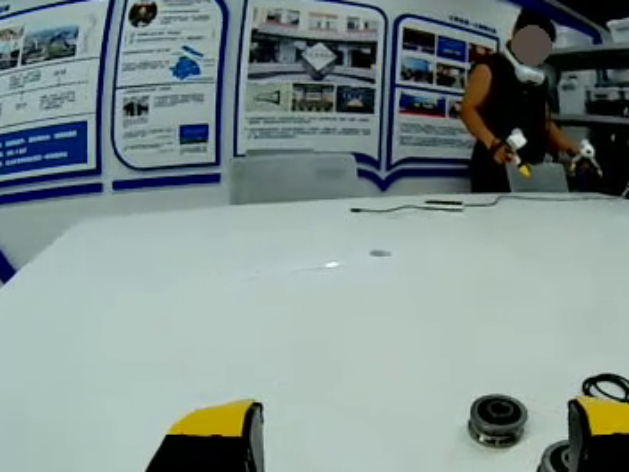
* **the surface at (410,116) or the surface at (558,285) in front:** surface at (558,285)
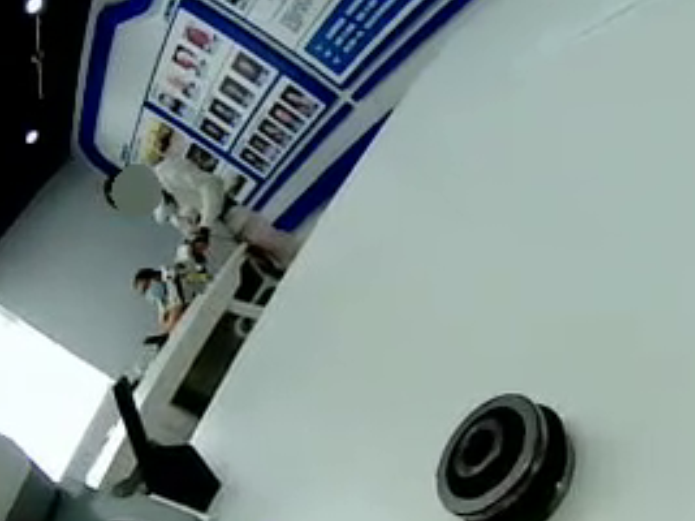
* **the surface at (121,240) or the surface at (186,74) in front:** surface at (186,74)
